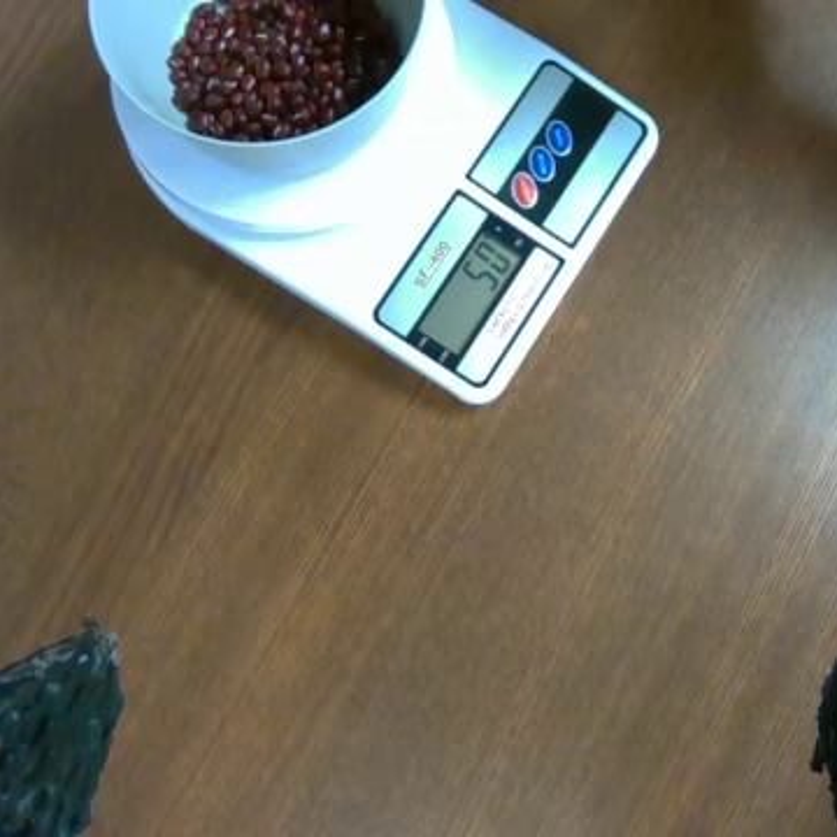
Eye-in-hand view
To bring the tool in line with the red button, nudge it right.
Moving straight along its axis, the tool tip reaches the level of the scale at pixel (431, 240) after 250mm.
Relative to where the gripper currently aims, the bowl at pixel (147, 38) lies 130mm to the left and 77mm up.
